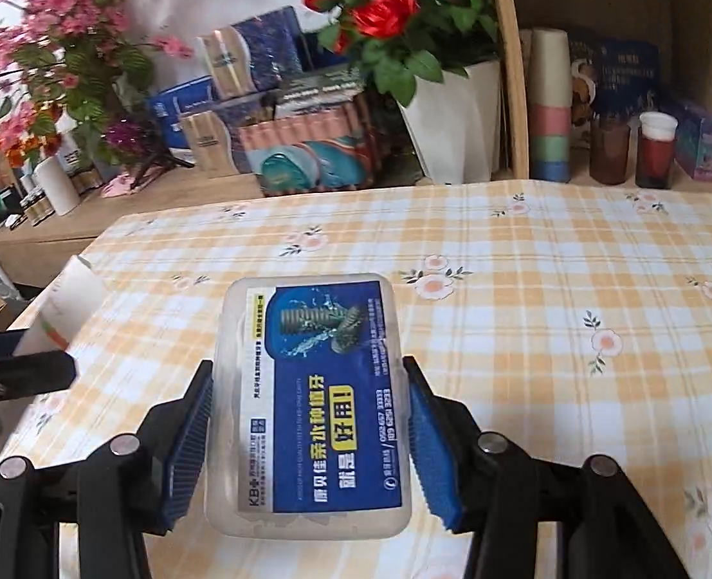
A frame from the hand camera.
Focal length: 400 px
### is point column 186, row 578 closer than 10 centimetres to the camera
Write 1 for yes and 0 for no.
0

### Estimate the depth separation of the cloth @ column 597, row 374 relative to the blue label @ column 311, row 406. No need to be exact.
17 centimetres

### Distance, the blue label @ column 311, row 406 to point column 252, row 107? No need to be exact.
76 centimetres

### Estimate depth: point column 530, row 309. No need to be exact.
34 centimetres

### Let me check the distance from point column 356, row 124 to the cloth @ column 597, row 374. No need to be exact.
47 centimetres

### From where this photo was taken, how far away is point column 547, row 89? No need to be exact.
45 centimetres

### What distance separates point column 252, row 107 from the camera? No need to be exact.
72 centimetres

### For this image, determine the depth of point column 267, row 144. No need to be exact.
60 centimetres

